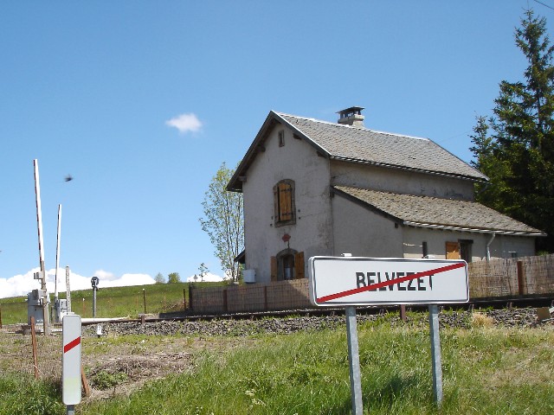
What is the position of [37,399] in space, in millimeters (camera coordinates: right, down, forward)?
(-3378, 2718, 10430)

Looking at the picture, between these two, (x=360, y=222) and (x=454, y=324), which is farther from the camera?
(x=360, y=222)

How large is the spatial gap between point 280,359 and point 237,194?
147ft

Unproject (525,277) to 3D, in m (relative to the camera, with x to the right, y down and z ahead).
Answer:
(8.26, 2.34, 24.52)

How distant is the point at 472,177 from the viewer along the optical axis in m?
36.5

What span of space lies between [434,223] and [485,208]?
8.08 meters

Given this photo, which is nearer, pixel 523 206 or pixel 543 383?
pixel 543 383

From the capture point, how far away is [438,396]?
7234 mm

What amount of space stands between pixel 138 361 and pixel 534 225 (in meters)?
29.8

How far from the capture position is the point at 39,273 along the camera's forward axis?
68.6ft

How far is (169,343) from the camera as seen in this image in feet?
50.2

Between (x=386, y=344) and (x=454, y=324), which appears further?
(x=454, y=324)

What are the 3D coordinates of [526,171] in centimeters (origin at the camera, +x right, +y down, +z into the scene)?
(1268, -182, 3753)

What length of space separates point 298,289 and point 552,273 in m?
9.23

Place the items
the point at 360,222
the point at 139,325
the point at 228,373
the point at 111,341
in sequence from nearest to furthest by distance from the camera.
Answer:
the point at 228,373 < the point at 111,341 < the point at 139,325 < the point at 360,222

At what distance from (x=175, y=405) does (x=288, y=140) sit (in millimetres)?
25288

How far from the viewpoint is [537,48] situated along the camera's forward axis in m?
46.6

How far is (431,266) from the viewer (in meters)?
7.17

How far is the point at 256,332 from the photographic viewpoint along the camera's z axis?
1752 cm

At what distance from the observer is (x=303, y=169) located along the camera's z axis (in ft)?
106

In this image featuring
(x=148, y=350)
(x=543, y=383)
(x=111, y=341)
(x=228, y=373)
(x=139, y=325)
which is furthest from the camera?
(x=139, y=325)

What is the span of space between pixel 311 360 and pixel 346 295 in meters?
3.84

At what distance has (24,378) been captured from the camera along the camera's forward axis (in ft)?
40.0
